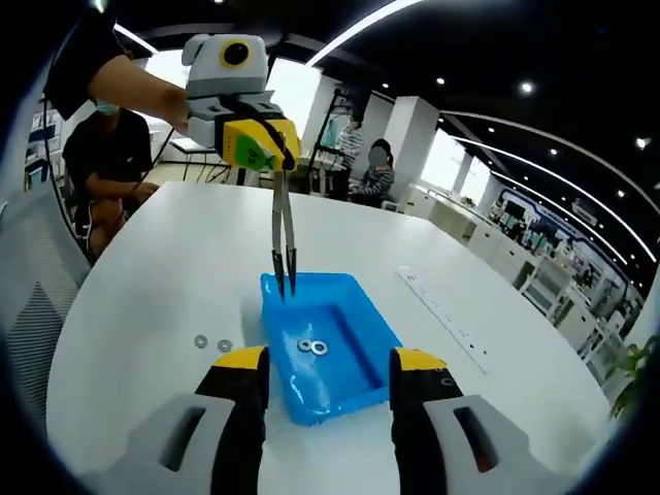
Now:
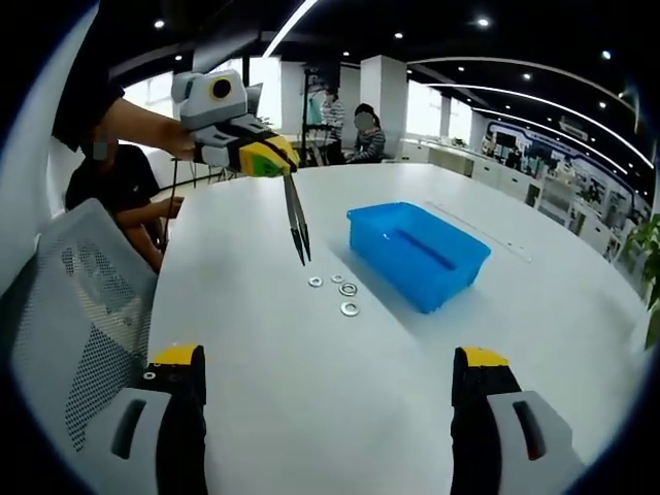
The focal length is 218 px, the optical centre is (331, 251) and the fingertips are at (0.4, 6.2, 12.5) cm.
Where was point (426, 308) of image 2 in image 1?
[301, 422]
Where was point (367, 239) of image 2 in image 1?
[273, 317]
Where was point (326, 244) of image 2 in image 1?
[239, 303]
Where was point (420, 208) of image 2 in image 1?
[361, 289]
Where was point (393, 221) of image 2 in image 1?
[330, 294]
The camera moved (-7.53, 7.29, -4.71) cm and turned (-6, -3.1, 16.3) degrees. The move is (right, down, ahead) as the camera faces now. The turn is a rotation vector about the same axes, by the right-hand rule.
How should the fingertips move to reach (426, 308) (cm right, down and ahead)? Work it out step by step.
Match in image 1: (301, 422)
Lens distortion: too large to triangulate
Depth ≈ 20.1 cm
Right of the camera ≈ 9.6 cm
Down from the camera ≈ 5.8 cm
From the fingertips = (right, down, depth) - fingertips = (9.6, 5.8, 20.1) - (0.4, 6.2, 12.5) = (9.2, -0.4, 7.6) cm
Between the fingers? no
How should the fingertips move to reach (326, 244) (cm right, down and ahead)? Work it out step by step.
Match in image 1: (239, 303)
Lens distortion: too large to triangulate
Depth ≈ 31.9 cm
Right of the camera = (x - centre x) × depth / focal length = (326 - 331) × 31.9 / 218 = -0.7 cm
Down from the camera = (y - centre y) × depth / focal length = (244 - 251) × 31.9 / 218 = -1.0 cm
From the fingertips = (right, down, depth) - fingertips = (-0.7, -1.0, 31.9) - (0.4, 6.2, 12.5) = (-1.1, -7.2, 19.4) cm
Between the fingers? no
